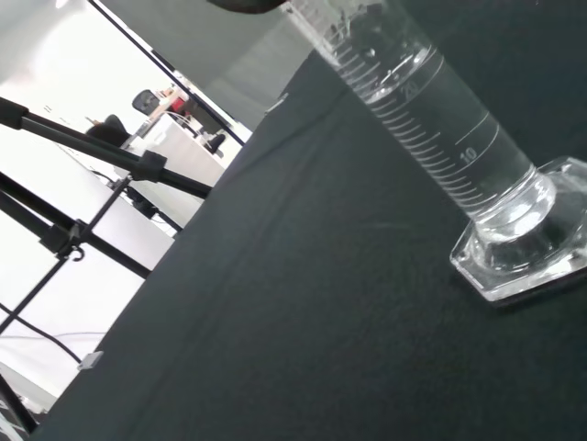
Query: What distance is there between the spot at pixel [148, 20] and the cylinder at [431, 110]? Use a full sentence.
Result: The straight-line distance between the spot at pixel [148, 20] and the cylinder at [431, 110] is 208.2 centimetres.
Query: Compute the depth of the spot at pixel [396, 118] in camera coordinates. Use a full sentence.
Result: The spot at pixel [396, 118] appears at a camera distance of 16.7 centimetres.
Query: Would the spot at pixel [99, 150] be farther from the viewpoint than the spot at pixel [459, 173]? Return a boolean.
Result: True
Query: Distance from the spot at pixel [559, 400] to the spot at pixel [396, 118]? Reply in plain English.
Result: Straight-line distance, the spot at pixel [396, 118] to the spot at pixel [559, 400]: 8.8 centimetres.
Query: nearer the camera? the spot at pixel [559, 400] or the spot at pixel [417, 425]
Use a full sentence.
Result: In the comparison between the spot at pixel [559, 400] and the spot at pixel [417, 425], the closer to the camera is the spot at pixel [559, 400].
Query: Please tell me the depth of the cylinder at [431, 110] as seen from the camera. Use a full sentence.
Result: Looking through the camera, the cylinder at [431, 110] is about 16.3 centimetres away.
Query: How far does the camera sit from the spot at pixel [148, 20]? Use a full sentence.
Result: From the viewpoint of this photo, the spot at pixel [148, 20] is 204.1 centimetres away.
